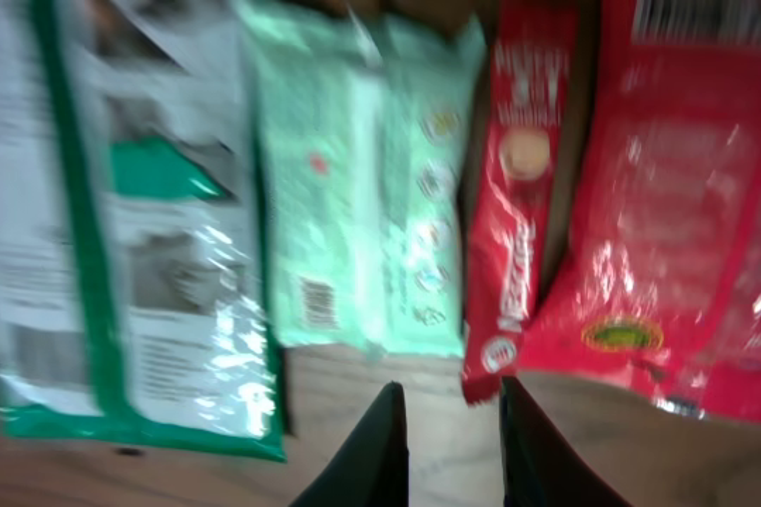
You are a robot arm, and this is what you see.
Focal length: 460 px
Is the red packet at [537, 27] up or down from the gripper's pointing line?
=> For pointing at the red packet at [537, 27], the required vertical shift in the gripper's frame is up.
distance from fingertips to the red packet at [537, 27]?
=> Measured at the fingertips, my distance to the red packet at [537, 27] is 5.1 inches.
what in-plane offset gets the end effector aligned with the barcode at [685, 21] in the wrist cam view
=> Getting the TCP in line with the barcode at [685, 21] takes 2.9 inches to the right and 3.0 inches up.
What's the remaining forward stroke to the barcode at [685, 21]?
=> For the fingertips to be even with the barcode at [685, 21], the arm must advance 3.2 inches.
